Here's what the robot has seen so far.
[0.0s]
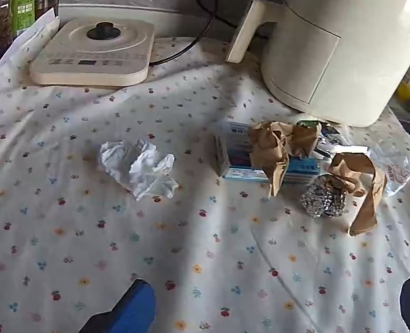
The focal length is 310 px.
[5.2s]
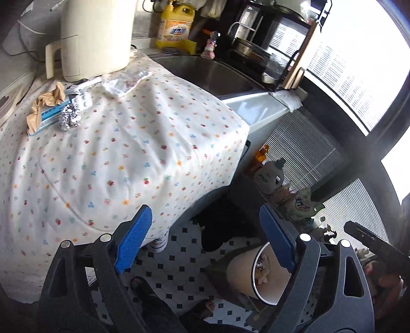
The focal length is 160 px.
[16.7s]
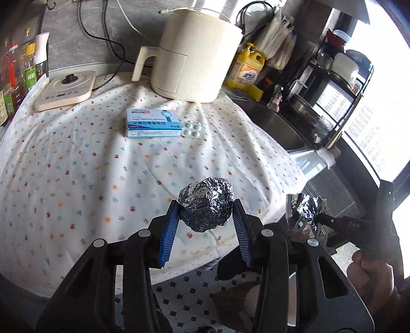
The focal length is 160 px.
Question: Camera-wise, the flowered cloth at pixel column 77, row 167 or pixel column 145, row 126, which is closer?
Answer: The flowered cloth at pixel column 77, row 167.

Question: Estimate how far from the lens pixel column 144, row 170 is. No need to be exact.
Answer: 23 centimeters.

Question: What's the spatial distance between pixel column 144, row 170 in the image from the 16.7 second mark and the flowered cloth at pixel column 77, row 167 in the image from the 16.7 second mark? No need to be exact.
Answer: 11 centimeters.

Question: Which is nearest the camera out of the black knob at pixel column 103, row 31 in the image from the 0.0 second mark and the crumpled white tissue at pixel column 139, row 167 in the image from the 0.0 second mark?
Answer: The crumpled white tissue.

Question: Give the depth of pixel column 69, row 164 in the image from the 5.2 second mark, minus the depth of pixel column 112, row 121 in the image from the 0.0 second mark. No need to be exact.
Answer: -19 centimeters.

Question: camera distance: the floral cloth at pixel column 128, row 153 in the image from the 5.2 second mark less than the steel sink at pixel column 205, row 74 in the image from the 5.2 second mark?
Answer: Yes.

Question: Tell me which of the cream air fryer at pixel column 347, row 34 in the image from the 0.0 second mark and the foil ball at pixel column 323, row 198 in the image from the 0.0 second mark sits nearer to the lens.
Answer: The foil ball.

